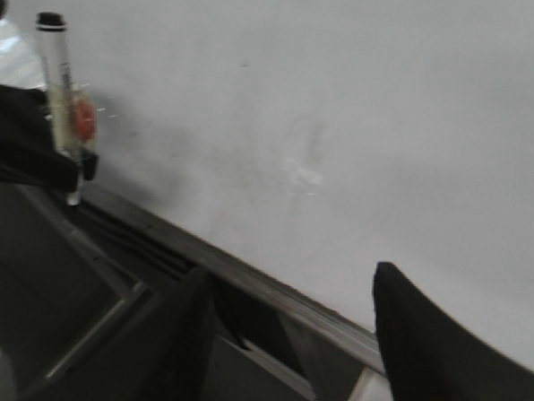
Determine how far the end effector tips are from the marker at pixel (63, 105). Measure in inches. about 8.6 inches
how much distance between gripper fingers and the whiteboard at pixel (358, 105)
Measure in inches. about 7.4 inches
I need to know whether the rail at pixel (270, 284) is less than 20 inches from the hand's fingertips. yes
